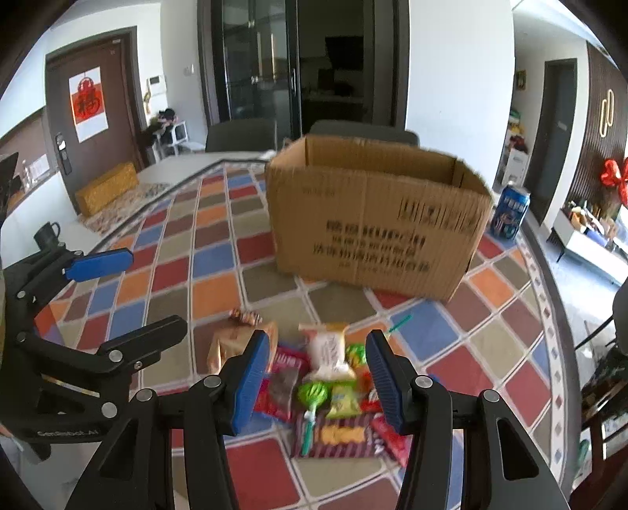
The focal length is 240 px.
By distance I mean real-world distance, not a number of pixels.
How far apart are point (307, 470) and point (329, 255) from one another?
22.4 cm

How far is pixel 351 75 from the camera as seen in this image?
2026 mm

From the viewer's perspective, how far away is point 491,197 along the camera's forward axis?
0.590 feet

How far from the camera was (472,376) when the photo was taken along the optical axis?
0.205 metres

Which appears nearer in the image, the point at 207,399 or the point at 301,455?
the point at 207,399

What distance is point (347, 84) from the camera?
2102mm

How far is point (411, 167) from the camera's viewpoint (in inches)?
12.00

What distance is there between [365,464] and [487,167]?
1.529 metres

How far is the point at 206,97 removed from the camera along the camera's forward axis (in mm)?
1435

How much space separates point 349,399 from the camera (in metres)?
0.187

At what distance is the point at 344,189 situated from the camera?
8.39 inches

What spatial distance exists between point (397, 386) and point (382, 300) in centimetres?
22.0

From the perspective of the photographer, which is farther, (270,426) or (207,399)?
(270,426)

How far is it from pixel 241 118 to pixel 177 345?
1973mm

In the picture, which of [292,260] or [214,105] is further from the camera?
[214,105]

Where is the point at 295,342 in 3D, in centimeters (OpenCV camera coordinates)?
(-2.3, 7.7, 25.1)

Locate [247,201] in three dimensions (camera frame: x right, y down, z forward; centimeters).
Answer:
(-15.1, -14.9, 49.2)
